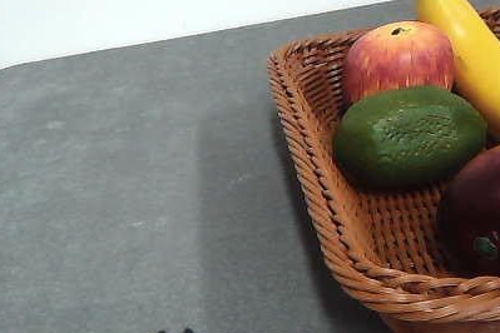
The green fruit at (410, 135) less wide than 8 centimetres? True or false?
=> True
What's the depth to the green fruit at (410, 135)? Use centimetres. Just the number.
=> 30.7
